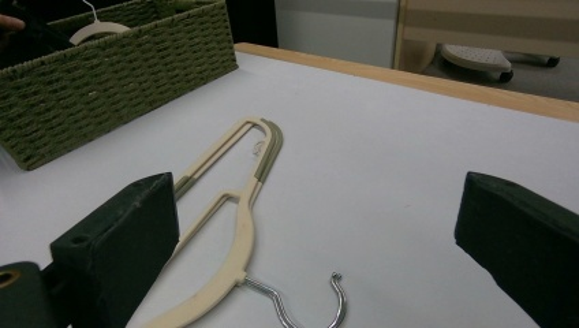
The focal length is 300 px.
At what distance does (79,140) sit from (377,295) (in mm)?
427

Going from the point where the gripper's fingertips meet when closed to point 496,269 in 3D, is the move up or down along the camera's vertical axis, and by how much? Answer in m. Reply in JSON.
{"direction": "down", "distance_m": 0.022}

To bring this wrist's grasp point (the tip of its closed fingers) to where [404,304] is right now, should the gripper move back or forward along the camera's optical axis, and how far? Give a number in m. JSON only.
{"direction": "forward", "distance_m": 0.091}

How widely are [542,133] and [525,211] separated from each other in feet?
1.122

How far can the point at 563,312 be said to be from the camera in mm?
64

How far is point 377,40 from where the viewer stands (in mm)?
1466

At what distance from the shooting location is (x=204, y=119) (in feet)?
1.433

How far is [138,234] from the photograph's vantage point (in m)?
0.071

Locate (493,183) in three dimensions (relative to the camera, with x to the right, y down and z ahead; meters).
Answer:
(0.056, 0.005, 0.080)

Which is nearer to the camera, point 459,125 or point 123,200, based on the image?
point 123,200

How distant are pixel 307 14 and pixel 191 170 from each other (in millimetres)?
1494

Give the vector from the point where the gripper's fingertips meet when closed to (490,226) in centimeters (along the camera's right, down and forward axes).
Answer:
(4.6, 1.0, -3.3)

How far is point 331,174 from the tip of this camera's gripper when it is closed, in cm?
20.5

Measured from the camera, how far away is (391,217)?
0.261 meters

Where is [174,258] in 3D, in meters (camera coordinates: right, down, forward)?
(-0.098, 0.082, 0.253)

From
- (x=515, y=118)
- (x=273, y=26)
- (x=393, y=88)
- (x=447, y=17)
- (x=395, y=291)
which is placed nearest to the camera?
(x=395, y=291)

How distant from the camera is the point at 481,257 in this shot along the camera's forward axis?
0.084 meters

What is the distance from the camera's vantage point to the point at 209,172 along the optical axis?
0.340m

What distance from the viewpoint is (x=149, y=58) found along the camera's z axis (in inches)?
17.59

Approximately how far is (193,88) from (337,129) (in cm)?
28.4

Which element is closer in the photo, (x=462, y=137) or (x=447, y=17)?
(x=462, y=137)

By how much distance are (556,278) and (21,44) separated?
63.6 centimetres

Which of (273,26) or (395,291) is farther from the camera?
(273,26)

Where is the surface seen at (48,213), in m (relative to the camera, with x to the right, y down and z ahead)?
(-0.258, 0.054, 0.316)

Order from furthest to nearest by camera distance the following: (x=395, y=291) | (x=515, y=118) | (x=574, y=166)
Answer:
(x=515, y=118)
(x=574, y=166)
(x=395, y=291)

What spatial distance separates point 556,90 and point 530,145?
1600 millimetres

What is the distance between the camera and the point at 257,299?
0.715 ft
